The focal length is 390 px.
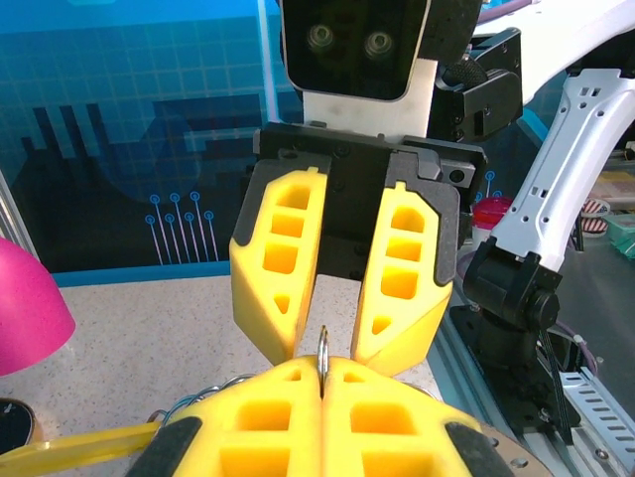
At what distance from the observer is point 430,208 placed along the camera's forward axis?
4.97 inches

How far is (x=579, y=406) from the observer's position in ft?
1.314

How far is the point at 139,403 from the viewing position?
1.454 feet

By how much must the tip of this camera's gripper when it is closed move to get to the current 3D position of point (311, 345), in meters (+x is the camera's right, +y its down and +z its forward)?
(-0.010, 0.108, 0.420)

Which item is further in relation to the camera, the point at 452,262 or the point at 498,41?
the point at 498,41

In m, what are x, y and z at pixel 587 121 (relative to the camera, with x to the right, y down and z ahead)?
(0.249, -0.107, 0.352)

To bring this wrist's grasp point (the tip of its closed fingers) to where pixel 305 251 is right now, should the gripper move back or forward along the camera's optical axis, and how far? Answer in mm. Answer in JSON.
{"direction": "forward", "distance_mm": 23}

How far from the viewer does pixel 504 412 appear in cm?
39.9

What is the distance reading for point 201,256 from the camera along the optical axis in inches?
29.49

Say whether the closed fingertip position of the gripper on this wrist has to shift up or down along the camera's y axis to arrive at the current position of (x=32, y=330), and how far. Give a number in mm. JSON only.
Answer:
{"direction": "down", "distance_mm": 40}

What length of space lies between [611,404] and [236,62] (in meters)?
0.655

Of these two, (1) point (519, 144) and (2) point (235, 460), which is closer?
(2) point (235, 460)

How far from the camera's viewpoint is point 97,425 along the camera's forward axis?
421mm

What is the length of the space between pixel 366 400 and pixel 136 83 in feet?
2.212

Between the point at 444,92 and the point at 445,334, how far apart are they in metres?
0.373

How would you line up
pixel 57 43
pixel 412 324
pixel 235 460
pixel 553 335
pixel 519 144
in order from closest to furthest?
pixel 235 460 → pixel 412 324 → pixel 553 335 → pixel 57 43 → pixel 519 144

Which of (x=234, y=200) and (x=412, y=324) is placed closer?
(x=412, y=324)

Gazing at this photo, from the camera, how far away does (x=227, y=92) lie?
2.037ft

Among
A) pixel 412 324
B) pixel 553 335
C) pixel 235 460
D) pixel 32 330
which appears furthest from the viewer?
pixel 553 335

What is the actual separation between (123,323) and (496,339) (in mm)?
517

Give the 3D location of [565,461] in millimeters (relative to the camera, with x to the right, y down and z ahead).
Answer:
(228, 206, 352)

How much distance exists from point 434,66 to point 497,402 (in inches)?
15.50

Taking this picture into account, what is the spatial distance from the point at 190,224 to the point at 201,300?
0.166 metres

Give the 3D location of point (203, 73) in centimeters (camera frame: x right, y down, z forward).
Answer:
(-17.9, -26.0, 60.6)

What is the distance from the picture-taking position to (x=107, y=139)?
0.647m

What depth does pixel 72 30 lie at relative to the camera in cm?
57.4

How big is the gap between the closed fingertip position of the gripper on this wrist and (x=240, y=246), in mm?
46
